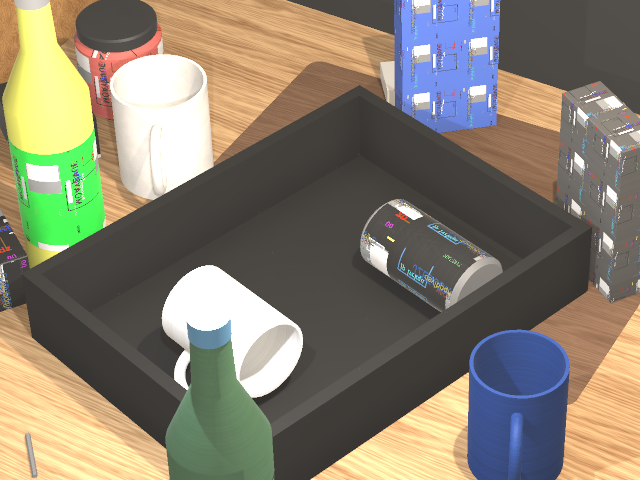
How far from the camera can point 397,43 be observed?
6.458 ft

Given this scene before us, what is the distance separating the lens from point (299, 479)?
1653 millimetres

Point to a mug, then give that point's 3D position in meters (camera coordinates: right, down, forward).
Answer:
(515, 421), at (0.152, 0.141, 1.576)

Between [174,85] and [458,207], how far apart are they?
0.996ft

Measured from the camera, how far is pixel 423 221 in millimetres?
1807

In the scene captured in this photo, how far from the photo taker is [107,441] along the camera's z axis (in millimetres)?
1705

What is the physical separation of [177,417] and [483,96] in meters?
0.684

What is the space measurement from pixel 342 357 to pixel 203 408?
380 millimetres

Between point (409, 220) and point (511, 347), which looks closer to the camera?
point (511, 347)

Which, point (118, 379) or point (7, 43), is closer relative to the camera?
point (118, 379)

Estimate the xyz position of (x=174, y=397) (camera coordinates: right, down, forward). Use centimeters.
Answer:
(-11.7, 12.7, 163.6)

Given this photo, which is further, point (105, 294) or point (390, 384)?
point (105, 294)

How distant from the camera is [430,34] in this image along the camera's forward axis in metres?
1.942

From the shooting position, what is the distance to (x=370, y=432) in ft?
5.555

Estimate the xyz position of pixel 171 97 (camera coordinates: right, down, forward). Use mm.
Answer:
(-145, -139, 1981)

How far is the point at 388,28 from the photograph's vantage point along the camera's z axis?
2.468 metres

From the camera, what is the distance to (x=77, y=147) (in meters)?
1.773

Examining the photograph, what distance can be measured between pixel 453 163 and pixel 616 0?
1.548 feet
